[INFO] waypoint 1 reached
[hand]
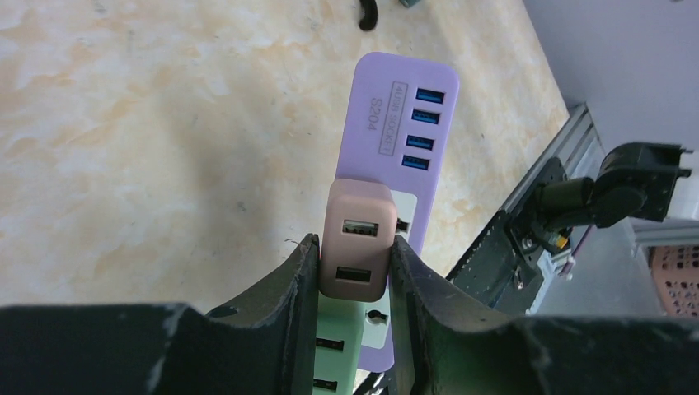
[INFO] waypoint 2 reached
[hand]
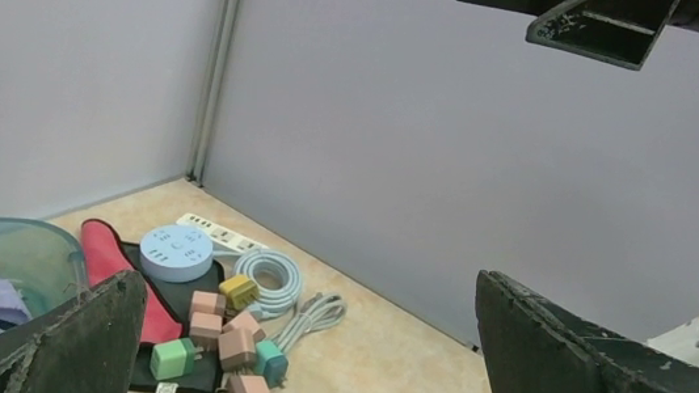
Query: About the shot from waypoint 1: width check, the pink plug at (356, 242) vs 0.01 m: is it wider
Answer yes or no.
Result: Yes.
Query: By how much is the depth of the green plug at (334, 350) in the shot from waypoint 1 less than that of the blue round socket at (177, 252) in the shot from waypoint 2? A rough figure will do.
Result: 0.70 m.
